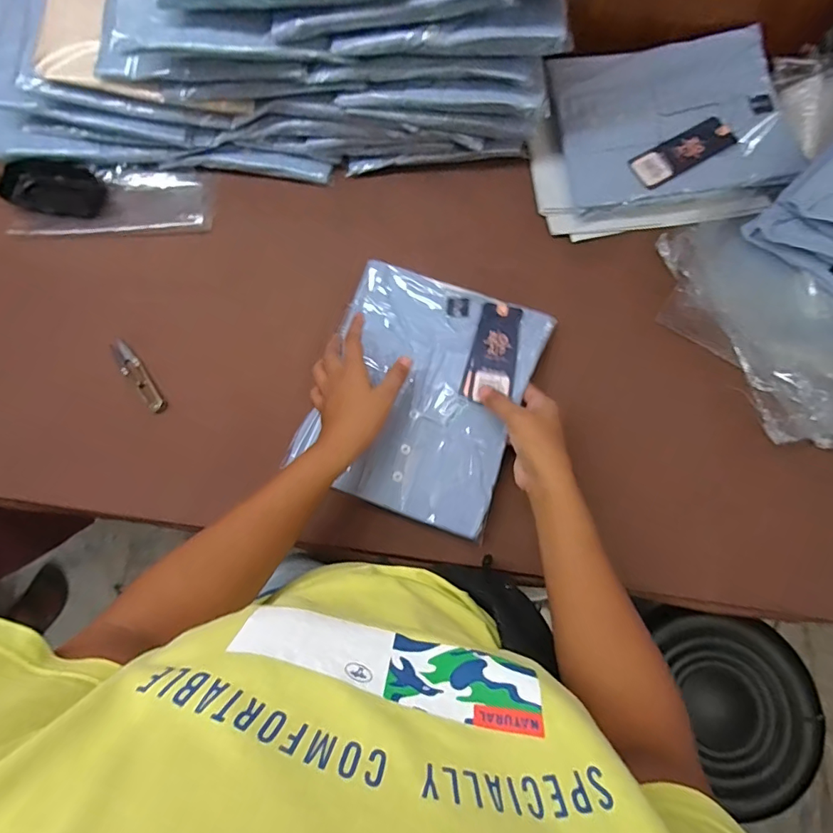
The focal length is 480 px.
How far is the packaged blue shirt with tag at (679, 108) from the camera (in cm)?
56.9
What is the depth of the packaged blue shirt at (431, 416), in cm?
50.9
